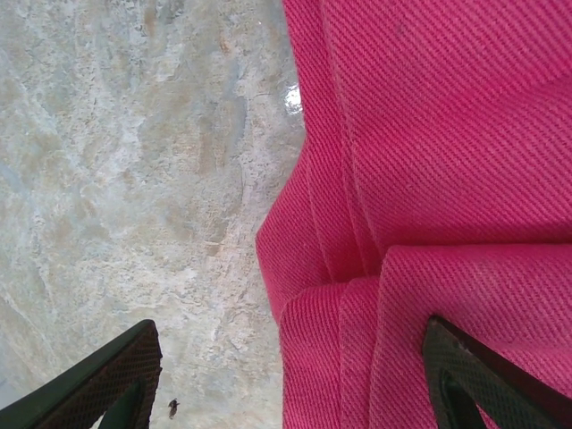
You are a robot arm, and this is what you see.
nearer of the point at (471, 164) and the point at (66, 138) ... the point at (471, 164)
distance between the point at (66, 138) and the point at (391, 231) ... 14.8 centimeters
sensor-to-point at (507, 62) distance ... 8.6 centimeters
the point at (496, 51)/the point at (28, 291) farther from lens ... the point at (28, 291)
range to the point at (391, 231) ... 10.4 centimeters
depth to the point at (306, 208) ... 11.7 centimeters
est. distance the point at (471, 164) to the point at (496, 51) ... 2.8 centimeters
the point at (28, 291) / the point at (306, 208) distance ... 20.9 centimeters
